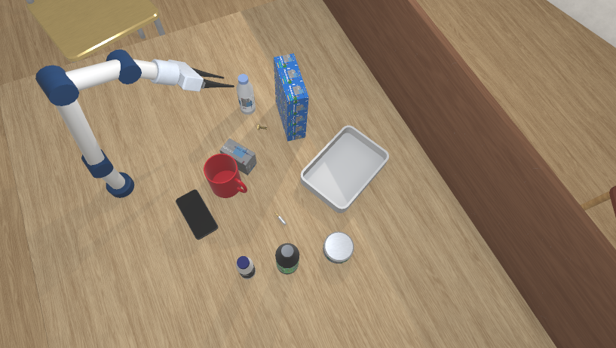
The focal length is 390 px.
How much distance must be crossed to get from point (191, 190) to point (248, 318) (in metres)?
0.405

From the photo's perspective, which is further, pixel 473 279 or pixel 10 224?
pixel 10 224

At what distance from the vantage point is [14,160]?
1.160m

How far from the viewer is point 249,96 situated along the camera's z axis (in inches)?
46.52

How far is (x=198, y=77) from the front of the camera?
0.975 metres

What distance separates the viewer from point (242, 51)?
4.502ft

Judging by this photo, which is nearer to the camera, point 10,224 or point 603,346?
point 603,346

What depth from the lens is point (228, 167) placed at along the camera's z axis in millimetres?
1155

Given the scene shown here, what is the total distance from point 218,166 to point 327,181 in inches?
13.01

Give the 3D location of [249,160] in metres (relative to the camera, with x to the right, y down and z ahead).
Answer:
(-0.171, -0.041, 1.118)

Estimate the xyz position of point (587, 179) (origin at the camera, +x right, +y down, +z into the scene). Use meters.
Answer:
(1.440, 0.029, 1.981)

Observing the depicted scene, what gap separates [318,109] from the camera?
1.287 m

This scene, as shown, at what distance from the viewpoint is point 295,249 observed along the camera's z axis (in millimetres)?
972

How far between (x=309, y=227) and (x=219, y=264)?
270mm

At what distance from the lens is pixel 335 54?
1.387 metres

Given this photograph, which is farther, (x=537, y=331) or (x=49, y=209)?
(x=49, y=209)

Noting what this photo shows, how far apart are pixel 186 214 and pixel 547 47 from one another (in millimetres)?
2366
